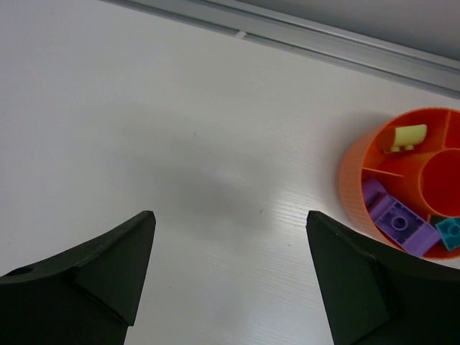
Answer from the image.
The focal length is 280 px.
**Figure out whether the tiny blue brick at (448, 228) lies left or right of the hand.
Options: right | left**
right

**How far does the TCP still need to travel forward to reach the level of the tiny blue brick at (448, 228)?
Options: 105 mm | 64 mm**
64 mm

